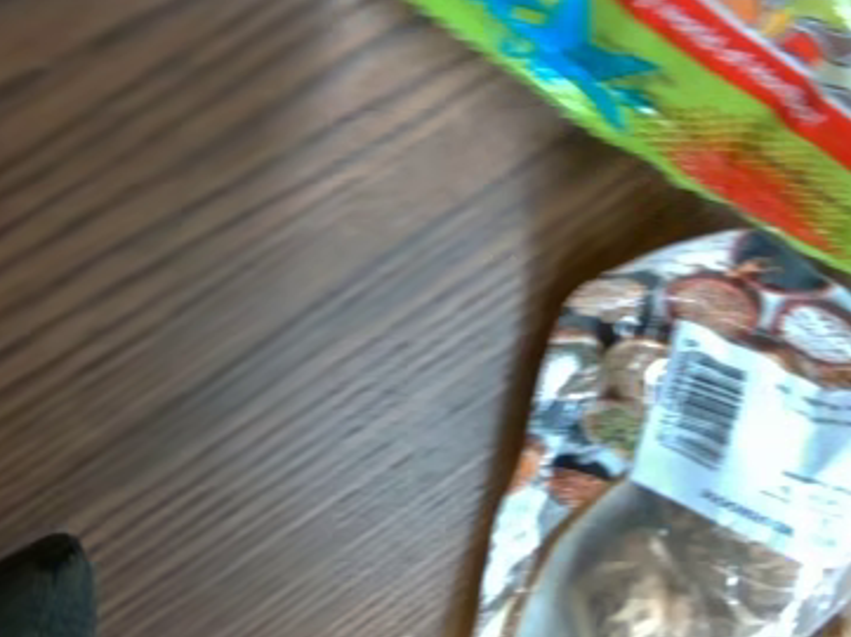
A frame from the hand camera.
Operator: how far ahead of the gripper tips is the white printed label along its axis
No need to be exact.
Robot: 2 in
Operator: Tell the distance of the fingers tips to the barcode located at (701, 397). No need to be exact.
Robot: 3 in
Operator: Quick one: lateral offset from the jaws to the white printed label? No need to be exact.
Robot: Right by 2 in
